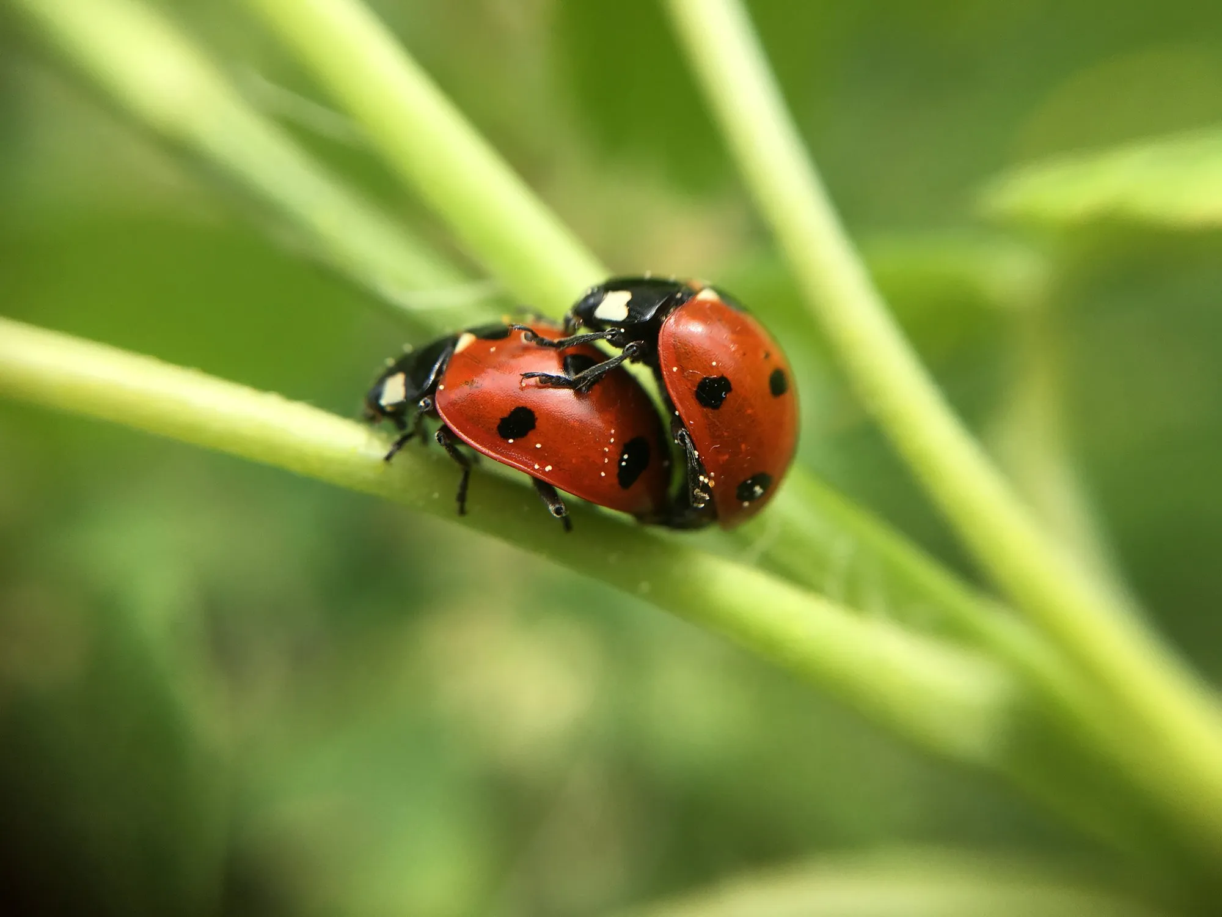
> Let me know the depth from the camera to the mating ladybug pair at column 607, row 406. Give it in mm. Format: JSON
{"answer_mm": 35}
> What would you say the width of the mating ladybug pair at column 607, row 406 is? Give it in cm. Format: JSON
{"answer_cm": 0.5}
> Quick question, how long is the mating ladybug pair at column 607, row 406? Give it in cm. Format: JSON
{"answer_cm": 1.0}
